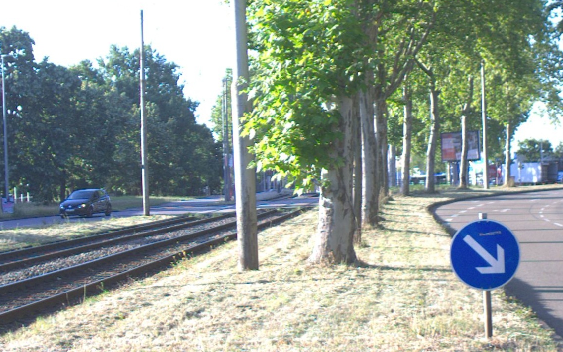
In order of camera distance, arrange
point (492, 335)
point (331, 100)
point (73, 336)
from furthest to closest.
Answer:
1. point (331, 100)
2. point (73, 336)
3. point (492, 335)

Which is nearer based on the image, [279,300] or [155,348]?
[155,348]

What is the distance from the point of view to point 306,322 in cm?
1729

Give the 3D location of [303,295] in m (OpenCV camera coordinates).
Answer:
(0.26, 1.45, 20.74)

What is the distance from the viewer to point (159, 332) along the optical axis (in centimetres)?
1692

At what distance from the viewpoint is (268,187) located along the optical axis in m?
27.1

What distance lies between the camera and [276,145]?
24.8m

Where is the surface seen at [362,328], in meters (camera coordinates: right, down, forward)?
(0.80, 1.51, 16.88)

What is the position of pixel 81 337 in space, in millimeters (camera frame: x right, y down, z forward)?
(-1977, 1581, 16694)

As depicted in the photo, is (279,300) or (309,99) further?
(309,99)

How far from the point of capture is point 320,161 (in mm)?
24675

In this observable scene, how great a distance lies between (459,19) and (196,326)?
63.9 meters

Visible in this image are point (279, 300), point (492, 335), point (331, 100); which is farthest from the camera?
point (331, 100)

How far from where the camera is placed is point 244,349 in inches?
591

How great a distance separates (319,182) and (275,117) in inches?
46.0

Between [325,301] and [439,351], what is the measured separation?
5.65 metres

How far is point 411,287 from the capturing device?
2150cm

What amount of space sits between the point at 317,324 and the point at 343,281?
18.1ft

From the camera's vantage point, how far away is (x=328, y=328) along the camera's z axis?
1688cm

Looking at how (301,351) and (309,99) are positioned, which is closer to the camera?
(301,351)

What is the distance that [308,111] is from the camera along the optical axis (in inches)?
973

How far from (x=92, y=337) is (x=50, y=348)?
1.04 metres

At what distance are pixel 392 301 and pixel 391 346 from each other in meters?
4.70
